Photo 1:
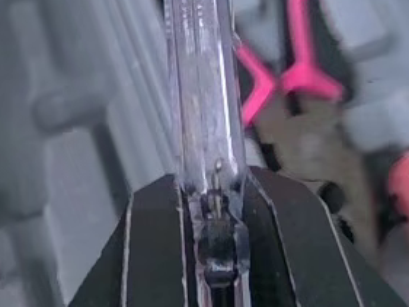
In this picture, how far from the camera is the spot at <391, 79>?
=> The distance from the camera to the spot at <391, 79> is 0.195 m.
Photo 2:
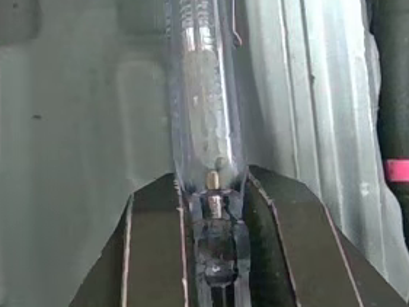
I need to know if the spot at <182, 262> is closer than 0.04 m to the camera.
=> no
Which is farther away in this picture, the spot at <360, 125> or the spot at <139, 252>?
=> Measured from the camera, the farther of the spot at <360, 125> and the spot at <139, 252> is the spot at <360, 125>.
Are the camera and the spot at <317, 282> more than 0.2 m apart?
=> no
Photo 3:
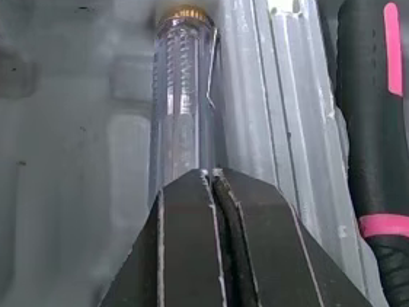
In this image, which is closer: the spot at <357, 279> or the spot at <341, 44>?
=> Weighing the spot at <357, 279> against the spot at <341, 44> for camera distance, the nearer is the spot at <357, 279>.
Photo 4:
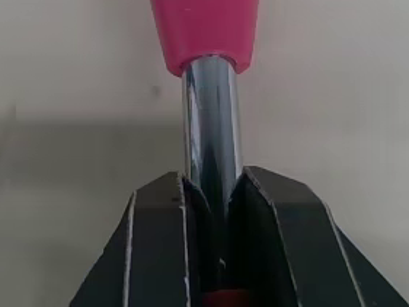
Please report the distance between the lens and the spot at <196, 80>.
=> The camera depth at the spot at <196, 80> is 0.098 m.
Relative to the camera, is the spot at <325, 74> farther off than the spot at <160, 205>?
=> yes
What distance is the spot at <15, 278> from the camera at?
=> From the lens, the spot at <15, 278> is about 0.121 m away.
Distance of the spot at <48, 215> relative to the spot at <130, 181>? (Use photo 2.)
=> Measured in 3D, the distance from the spot at <130, 181> to the spot at <48, 215> is 0.018 m.
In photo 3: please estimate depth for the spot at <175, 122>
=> The spot at <175, 122> lies at roughly 0.114 m from the camera.
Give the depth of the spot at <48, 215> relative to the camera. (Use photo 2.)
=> Judging by eye, the spot at <48, 215> is 0.112 m from the camera.
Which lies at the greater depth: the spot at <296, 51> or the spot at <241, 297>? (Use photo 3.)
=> Between the spot at <296, 51> and the spot at <241, 297>, the object deeper in the scene is the spot at <296, 51>.
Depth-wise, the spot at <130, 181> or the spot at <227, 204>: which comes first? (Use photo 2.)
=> When the spot at <130, 181> and the spot at <227, 204> are compared by distance to the camera, the closer is the spot at <227, 204>.
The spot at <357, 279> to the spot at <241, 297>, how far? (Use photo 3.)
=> Measured in 3D, the distance from the spot at <357, 279> to the spot at <241, 297> is 0.044 m.
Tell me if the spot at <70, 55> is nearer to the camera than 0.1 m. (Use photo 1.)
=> no
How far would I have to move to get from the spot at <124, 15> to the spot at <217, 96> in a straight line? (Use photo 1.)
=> Straight-line distance, the spot at <124, 15> to the spot at <217, 96>: 0.095 m.
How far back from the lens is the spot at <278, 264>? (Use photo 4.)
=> Measured from the camera, the spot at <278, 264> is 0.067 m away.
